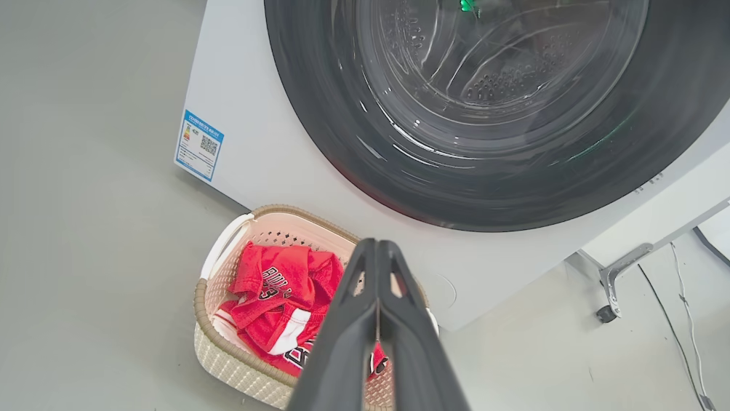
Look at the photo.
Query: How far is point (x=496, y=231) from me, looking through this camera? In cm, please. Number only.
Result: 42.6
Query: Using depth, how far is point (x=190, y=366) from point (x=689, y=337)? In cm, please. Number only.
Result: 163.0
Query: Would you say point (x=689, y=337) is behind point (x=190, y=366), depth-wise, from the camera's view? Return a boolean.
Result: true
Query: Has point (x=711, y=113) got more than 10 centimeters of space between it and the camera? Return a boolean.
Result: true
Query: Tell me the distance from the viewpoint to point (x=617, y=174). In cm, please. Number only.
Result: 34.7
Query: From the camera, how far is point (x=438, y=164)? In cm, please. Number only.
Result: 41.8
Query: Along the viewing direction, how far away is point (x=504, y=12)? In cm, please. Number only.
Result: 35.9
